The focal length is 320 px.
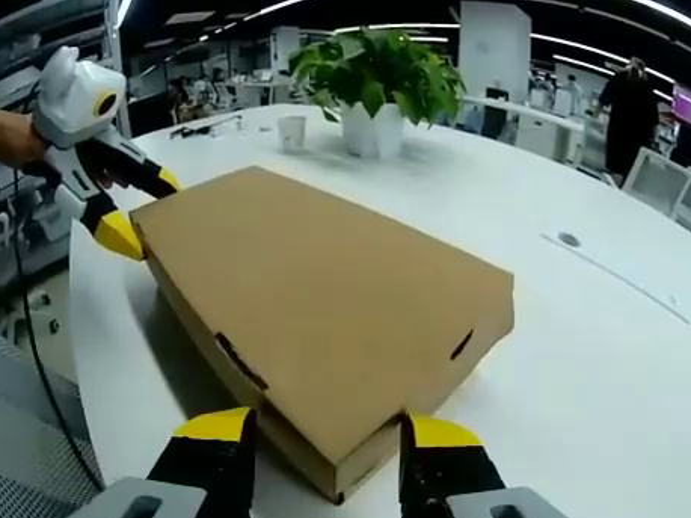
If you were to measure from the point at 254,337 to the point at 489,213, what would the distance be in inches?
17.48

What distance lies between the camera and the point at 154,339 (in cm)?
24.6

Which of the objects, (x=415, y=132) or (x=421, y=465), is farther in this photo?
(x=415, y=132)

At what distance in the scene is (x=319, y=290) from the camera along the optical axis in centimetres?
15.6

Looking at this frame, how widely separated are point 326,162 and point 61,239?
7.456 ft

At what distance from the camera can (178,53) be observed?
4.780m

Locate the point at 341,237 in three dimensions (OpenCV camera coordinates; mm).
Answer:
(-2, -13, 196)

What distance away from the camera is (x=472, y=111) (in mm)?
4114

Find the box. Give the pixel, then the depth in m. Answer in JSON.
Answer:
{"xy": [325, 284], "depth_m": 0.159}

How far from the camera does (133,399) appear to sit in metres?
0.190

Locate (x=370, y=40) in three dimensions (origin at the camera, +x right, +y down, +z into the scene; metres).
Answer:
(0.052, -0.399, 0.483)

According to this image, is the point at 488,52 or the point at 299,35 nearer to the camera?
the point at 488,52

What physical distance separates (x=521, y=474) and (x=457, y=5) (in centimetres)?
644.7

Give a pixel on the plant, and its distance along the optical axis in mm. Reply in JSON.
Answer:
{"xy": [377, 73], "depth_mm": 536}

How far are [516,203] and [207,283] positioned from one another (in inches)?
21.04

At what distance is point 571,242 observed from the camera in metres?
0.407

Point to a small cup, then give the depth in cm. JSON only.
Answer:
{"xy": [291, 130], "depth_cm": 70.3}

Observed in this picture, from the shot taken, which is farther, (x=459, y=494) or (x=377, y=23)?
(x=377, y=23)

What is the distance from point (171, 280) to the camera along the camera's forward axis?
0.542 feet

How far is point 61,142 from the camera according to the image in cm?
17.0
